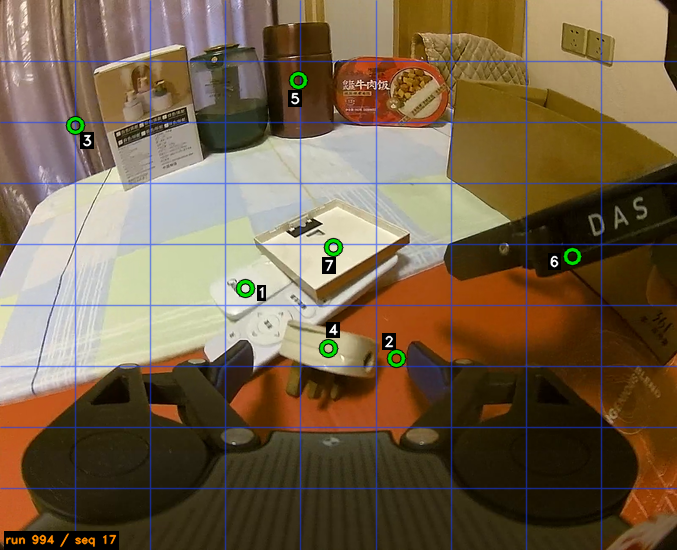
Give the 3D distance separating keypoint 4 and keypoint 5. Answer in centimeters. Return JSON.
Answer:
{"answer_cm": 42.9}
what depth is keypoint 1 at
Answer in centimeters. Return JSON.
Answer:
{"answer_cm": 21.5}
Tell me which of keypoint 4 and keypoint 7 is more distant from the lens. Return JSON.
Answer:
{"answer": "keypoint 7"}
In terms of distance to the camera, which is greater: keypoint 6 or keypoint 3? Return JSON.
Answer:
{"answer": "keypoint 3"}
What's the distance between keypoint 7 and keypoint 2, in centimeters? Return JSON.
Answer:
{"answer_cm": 9.2}
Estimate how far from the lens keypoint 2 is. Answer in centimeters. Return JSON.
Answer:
{"answer_cm": 18.8}
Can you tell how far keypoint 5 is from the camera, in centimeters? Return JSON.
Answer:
{"answer_cm": 42.1}
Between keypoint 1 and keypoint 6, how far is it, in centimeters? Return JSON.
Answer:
{"answer_cm": 19.3}
